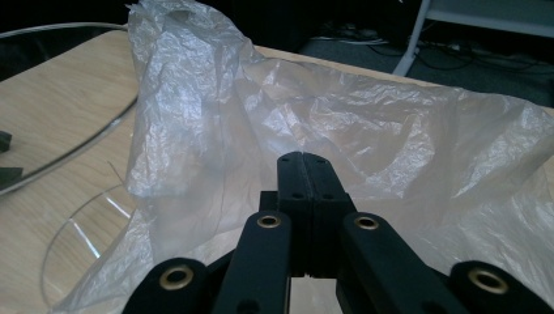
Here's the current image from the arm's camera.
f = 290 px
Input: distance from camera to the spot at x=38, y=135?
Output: 36.6 cm.
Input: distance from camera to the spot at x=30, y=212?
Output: 28.2 cm.
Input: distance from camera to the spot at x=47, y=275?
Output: 23.6 cm.
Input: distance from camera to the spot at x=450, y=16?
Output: 145.5 cm.
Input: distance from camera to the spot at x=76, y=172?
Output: 31.7 cm.
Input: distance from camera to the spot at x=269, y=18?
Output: 146.4 cm.
